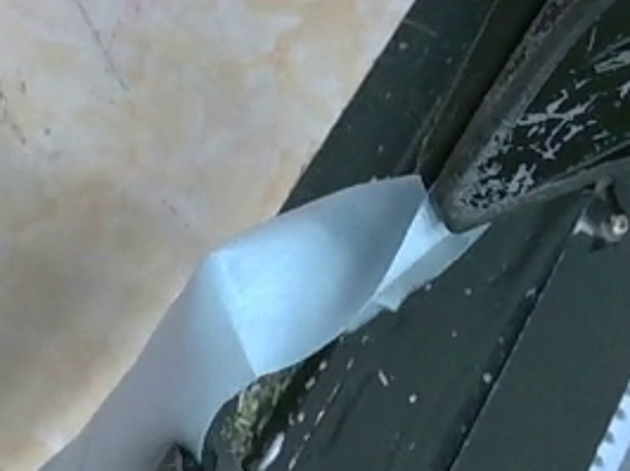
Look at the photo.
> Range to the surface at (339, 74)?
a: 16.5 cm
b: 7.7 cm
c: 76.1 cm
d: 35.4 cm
d: 35.4 cm
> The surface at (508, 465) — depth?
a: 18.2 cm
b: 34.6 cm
b: 34.6 cm
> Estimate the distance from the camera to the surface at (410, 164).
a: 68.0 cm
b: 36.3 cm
b: 36.3 cm
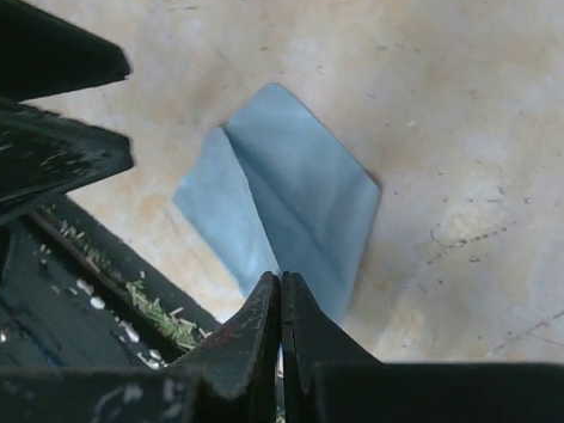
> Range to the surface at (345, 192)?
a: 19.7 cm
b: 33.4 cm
a: 19.7 cm
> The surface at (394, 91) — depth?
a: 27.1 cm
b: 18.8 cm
b: 18.8 cm
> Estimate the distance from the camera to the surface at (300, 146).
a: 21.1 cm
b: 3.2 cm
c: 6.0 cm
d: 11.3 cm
a: 21.1 cm
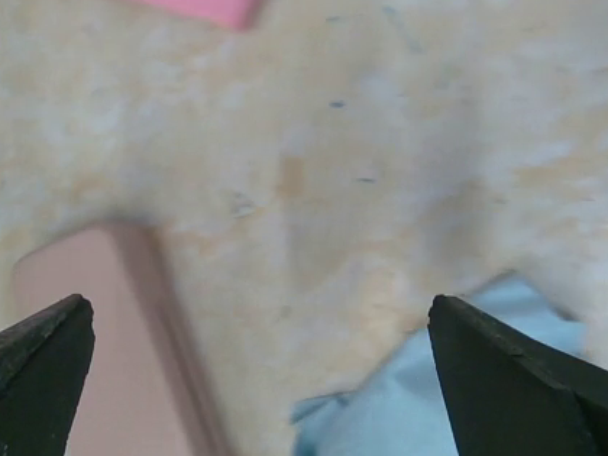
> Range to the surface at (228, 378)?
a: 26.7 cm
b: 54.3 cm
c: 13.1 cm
a: 26.7 cm
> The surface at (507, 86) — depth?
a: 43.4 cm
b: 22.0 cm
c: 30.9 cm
b: 22.0 cm
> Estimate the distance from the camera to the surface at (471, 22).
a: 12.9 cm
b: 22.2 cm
b: 22.2 cm
